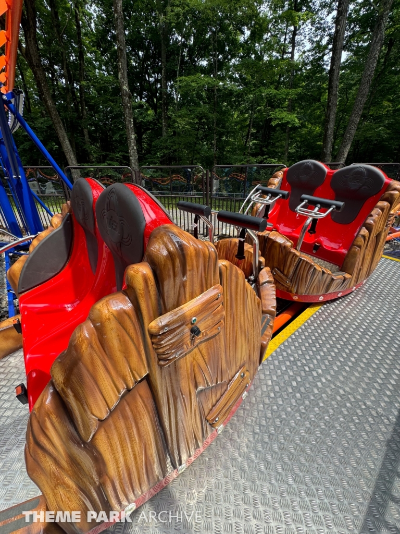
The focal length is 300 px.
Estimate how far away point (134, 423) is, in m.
1.184
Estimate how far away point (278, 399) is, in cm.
187.4
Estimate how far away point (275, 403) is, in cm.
185.1
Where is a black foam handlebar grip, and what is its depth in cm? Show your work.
Position in the image: (242, 220)
Edge pixels: (217, 215), (266, 226)
Apparent span = √((266 − 217)² + (226 − 215)²) = 50 px
Real span ≈ 28.0 cm
Depth = focal length × real span / apparent span = 300 × 28.0 / 50 = 168.0 cm
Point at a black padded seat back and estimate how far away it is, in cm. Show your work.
Position in the image: (121, 227)
Edge pixels: (115, 183), (120, 289)
Apparent span = √((120 − 115)² + (289 − 183)²) = 106 px
Real span ≈ 53.5 cm
Depth = focal length × real span / apparent span = 300 × 53.5 / 106 = 151.4 cm
